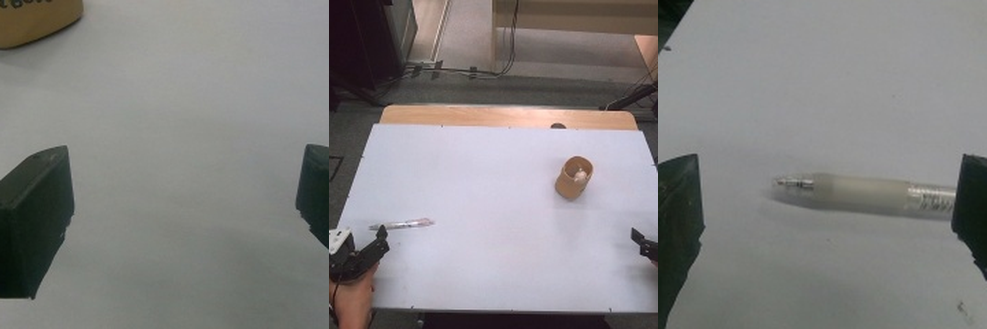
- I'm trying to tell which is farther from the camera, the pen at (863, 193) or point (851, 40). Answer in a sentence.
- That would be point (851, 40).
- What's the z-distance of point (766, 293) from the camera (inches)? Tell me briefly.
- 4.8 inches.
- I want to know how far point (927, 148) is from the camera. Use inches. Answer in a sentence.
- It's 7.3 inches away.
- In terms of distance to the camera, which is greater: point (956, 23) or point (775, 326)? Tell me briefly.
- Point (956, 23), by depth.
